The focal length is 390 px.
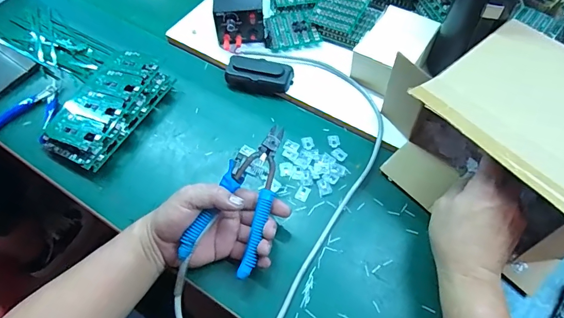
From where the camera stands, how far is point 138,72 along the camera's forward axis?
0.62 metres

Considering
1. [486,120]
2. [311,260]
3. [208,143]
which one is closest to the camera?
[486,120]

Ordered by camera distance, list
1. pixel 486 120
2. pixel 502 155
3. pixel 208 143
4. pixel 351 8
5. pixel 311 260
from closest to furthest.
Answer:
pixel 502 155 → pixel 486 120 → pixel 311 260 → pixel 208 143 → pixel 351 8

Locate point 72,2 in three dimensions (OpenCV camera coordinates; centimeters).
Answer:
(-41.3, -30.9, 75.4)

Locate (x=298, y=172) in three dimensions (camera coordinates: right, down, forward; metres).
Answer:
(0.023, 0.018, 0.553)

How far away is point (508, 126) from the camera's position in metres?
0.44

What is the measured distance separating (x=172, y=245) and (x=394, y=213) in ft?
0.92

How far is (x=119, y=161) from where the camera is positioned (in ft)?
1.89

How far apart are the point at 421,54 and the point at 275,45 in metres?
0.24

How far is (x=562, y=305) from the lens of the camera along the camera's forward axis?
44.9cm

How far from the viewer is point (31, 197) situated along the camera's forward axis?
1.11 metres

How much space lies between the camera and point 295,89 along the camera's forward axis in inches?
24.56

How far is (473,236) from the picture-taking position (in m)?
0.40

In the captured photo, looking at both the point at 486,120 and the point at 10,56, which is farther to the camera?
the point at 10,56

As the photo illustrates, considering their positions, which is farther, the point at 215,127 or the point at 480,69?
the point at 215,127

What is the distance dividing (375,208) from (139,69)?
0.42 meters

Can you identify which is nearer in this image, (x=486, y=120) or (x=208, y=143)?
(x=486, y=120)

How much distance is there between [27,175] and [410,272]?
1034 mm

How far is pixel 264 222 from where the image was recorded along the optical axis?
46.8cm

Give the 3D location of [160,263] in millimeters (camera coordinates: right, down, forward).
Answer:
(-142, 121, 464)

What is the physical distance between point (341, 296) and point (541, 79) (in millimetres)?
349

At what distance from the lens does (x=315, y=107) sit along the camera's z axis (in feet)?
2.02

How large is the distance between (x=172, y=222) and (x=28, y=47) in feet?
1.62
